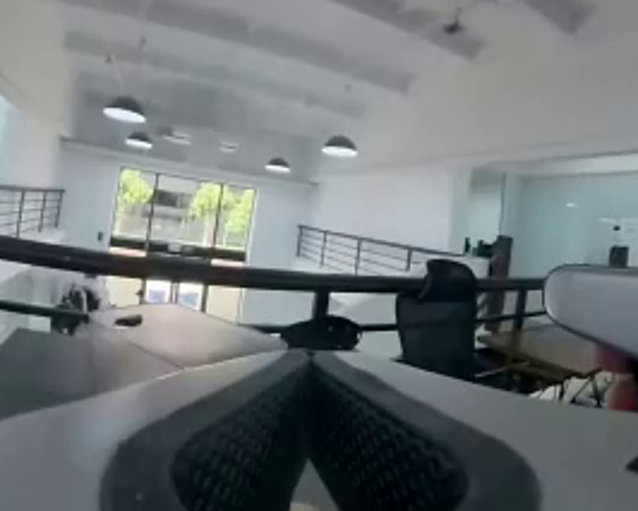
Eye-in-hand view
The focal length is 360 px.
- What's the z-distance of the railing seen at (15,250) from the camera? Use a full sentence.
- Seen from the camera, the railing seen at (15,250) lies at a depth of 3.2 ft.
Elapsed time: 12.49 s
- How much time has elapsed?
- 12.49 s
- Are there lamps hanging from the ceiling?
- Yes, several dome-shaped lamps hang from the ceiling.
- How much extra distance from the camera does the surface at (173,149) have compared with the surface at (593,56)? Use a full sentence.
- The depth gap between the surface at (593,56) and the farther surface at (173,149) is 11.5 ft.
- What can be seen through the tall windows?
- Green trees outside.
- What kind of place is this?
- It looks like a bright, open office space with white walls and a high ceiling.
- How far back from the lens is the surface at (454,229)? Use a full sentence.
- The depth of the surface at (454,229) is 16.7 ft.
